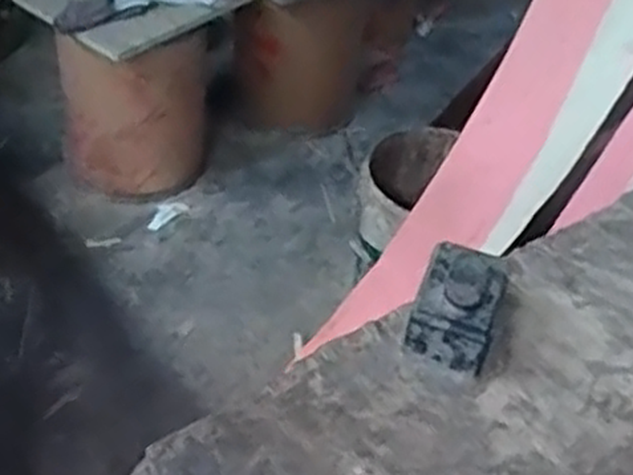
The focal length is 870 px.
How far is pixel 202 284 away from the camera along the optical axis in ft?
5.978

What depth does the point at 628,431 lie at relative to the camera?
75.5 centimetres

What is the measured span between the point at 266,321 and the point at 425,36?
120.9cm

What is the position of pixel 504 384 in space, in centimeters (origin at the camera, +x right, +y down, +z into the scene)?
(16.7, 13.0, 78.0)

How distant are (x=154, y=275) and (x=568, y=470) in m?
1.198

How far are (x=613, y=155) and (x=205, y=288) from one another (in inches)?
35.15

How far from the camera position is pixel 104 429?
1489mm

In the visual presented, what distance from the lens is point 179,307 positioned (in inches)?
69.64

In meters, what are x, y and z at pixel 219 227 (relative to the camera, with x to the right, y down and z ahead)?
(-0.217, -0.022, 1.937)

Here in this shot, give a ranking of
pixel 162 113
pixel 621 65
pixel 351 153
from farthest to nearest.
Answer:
1. pixel 351 153
2. pixel 162 113
3. pixel 621 65

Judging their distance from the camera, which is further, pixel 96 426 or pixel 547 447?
pixel 96 426

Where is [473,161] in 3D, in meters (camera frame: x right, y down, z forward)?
(0.252, -0.123, 1.409)

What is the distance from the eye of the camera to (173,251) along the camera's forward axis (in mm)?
1885

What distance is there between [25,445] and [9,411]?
85 millimetres

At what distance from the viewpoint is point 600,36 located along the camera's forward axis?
1.184m

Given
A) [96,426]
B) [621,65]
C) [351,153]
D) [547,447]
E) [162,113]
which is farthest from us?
[351,153]

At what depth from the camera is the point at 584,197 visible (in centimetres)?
127.5

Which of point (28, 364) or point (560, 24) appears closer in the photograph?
point (560, 24)

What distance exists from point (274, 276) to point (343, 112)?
1.959 feet

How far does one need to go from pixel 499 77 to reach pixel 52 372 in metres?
0.937

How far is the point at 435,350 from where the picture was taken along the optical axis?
76.8 cm

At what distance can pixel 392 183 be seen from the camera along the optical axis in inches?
71.04

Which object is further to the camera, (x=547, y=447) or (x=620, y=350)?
(x=620, y=350)
